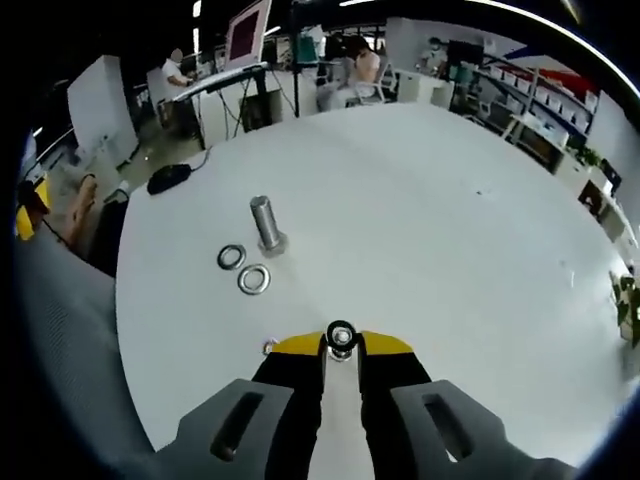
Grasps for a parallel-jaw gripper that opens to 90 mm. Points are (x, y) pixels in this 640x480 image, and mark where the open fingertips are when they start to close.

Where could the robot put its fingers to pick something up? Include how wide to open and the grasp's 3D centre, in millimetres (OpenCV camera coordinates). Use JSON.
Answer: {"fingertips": [[247, 231], [285, 219]], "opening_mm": 40, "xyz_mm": [-67, -13, 202]}

